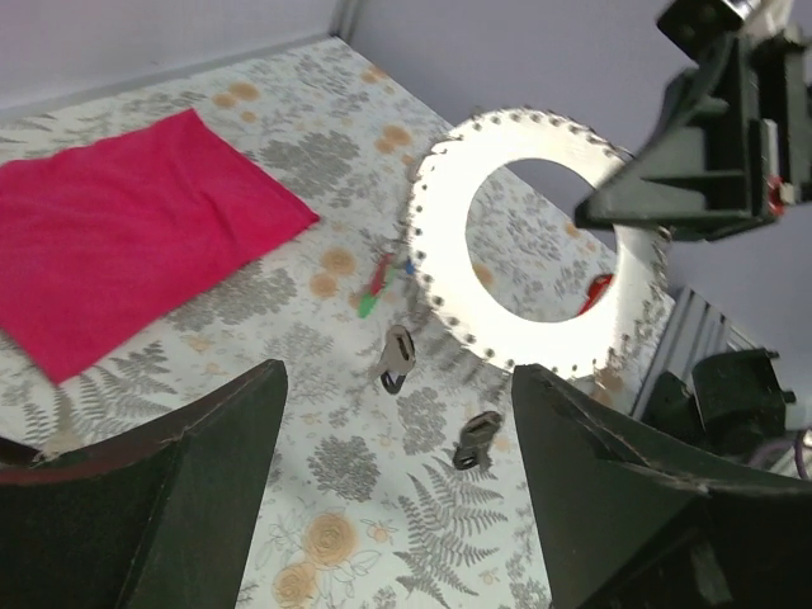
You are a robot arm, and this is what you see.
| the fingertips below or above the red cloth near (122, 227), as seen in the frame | below |
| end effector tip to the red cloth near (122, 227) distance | 42 centimetres |
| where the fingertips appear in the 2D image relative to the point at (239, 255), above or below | below |
